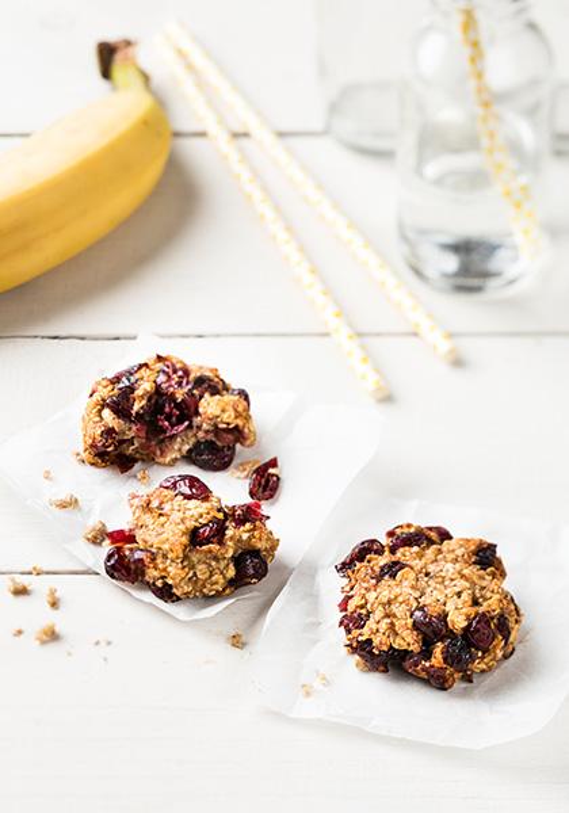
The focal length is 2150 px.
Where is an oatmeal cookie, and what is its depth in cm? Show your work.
Pixel: (427, 605)
Edge pixels: (336, 569), (518, 630)
Size in pixels = √((518 - 336)² + (630 - 569)²) = 192 px
Actual size ≈ 6.1 cm
Distance = focal length × actual size / size in pixels = 2150 × 6.1 / 192 = 68.3 cm
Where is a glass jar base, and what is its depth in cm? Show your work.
Pixel: (465, 262)
Edge pixels: (404, 252), (531, 270)
Size in pixels = √((531 - 404)² + (270 - 252)²) = 128 px
Actual size ≈ 5.0 cm
Distance = focal length × actual size / size in pixels = 2150 × 5.0 / 128 = 84.0 cm
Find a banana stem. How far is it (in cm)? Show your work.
Pixel: (121, 65)
Edge pixels: (102, 42), (140, 88)
Size in pixels = √((140 - 102)² + (88 - 42)²) = 60 px
Actual size ≈ 2.5 cm
Distance = focal length × actual size / size in pixels = 2150 × 2.5 / 60 = 89.6 cm
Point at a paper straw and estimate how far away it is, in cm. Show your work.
Pixel: (277, 229)
Edge pixels: (163, 42), (382, 397)
Size in pixels = √((382 - 163)² + (397 - 42)²) = 417 px
Actual size ≈ 16.7 cm
Distance = focal length × actual size / size in pixels = 2150 × 16.7 / 417 = 86.1 cm
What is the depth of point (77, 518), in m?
0.739
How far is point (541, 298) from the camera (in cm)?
84.2
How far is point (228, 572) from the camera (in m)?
0.708
